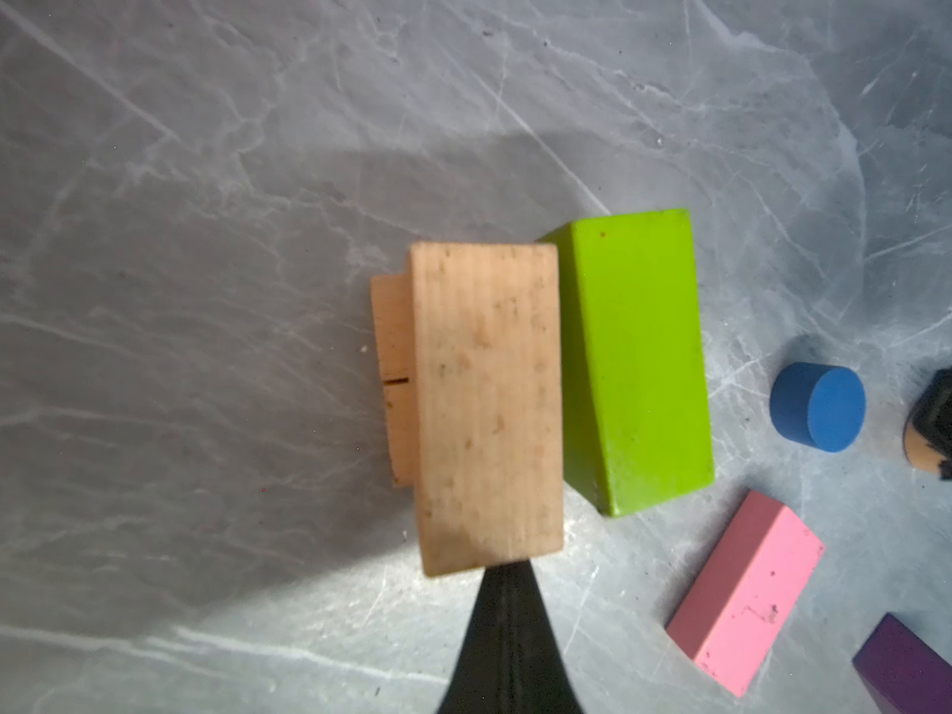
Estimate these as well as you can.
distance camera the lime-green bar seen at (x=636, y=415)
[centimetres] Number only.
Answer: 8.8
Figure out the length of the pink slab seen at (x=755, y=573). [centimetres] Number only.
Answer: 6.0
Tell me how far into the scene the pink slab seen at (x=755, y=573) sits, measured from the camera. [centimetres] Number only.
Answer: 14.0
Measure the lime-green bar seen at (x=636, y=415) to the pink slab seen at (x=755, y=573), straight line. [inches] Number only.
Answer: 3.9
